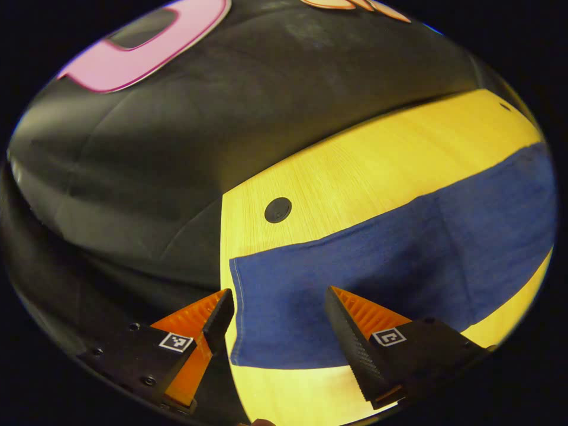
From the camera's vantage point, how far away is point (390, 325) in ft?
0.251

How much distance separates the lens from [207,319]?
9.0cm

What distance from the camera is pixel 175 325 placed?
0.078 meters

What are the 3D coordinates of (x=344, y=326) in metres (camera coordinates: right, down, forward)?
(0.038, 0.078, 0.092)

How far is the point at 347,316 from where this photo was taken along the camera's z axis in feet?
0.311

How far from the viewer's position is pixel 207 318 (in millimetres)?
92

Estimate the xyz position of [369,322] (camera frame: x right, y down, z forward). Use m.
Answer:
(0.051, 0.072, 0.085)

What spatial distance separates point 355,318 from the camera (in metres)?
0.092

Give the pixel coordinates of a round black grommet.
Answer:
(278,209)

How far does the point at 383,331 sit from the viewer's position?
0.068 meters

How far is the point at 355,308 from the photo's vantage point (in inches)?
4.11
